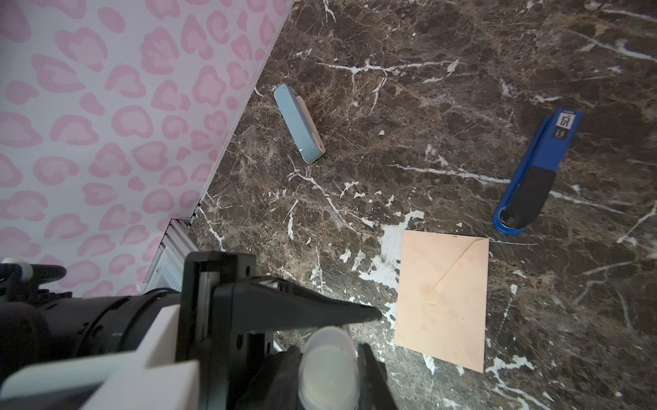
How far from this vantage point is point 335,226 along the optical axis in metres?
0.421

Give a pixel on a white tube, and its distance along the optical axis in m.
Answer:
(327, 366), 0.084 m

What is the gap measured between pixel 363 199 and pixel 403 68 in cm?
23.0

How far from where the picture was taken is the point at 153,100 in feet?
1.670

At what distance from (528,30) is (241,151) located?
56.5 cm

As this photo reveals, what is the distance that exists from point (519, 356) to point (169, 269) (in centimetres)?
74.5

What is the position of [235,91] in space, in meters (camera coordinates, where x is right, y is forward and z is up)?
(-0.251, 0.636, 0.297)

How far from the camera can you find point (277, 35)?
580mm

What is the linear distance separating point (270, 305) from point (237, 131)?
0.559 m

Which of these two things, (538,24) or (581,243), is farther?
(538,24)

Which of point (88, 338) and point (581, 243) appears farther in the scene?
point (581, 243)

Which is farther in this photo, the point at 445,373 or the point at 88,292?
the point at 88,292

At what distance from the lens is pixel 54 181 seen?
0.446 metres

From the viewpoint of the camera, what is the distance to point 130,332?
0.122m

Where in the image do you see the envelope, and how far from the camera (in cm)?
[444,295], 32.1 cm

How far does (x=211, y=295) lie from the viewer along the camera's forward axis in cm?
12.1

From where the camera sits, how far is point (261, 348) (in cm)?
14.5

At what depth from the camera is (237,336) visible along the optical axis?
116mm

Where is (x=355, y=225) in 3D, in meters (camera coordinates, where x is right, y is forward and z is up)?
(0.050, 0.403, -0.033)
